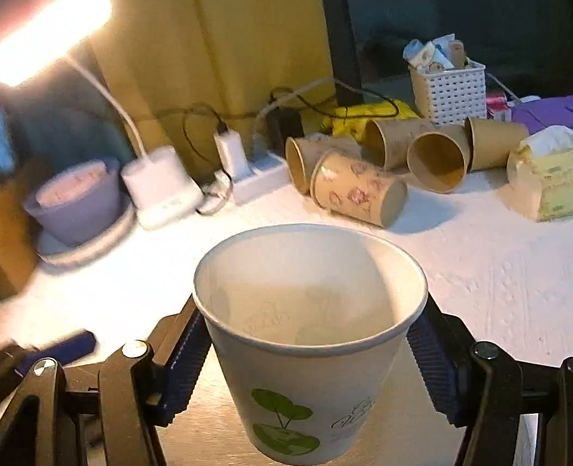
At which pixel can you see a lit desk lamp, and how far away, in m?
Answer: (48, 35), 0.233 m
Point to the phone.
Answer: Phone not found
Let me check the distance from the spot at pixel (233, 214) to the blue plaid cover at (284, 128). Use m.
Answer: Not found
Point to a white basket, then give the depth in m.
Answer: (450, 92), 0.393 m
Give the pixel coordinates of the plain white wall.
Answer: No plain white wall visible
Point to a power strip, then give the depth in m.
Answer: (254, 171), 0.465 m
